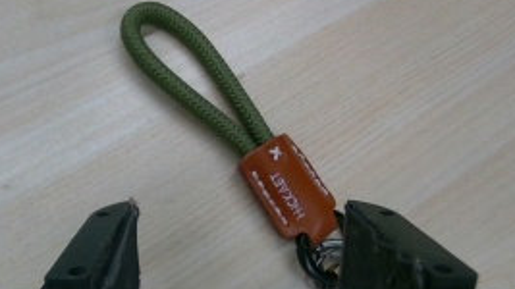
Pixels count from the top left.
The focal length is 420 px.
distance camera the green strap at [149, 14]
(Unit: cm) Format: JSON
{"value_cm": 14.7}
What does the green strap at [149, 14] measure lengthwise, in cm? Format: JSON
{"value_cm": 6.5}
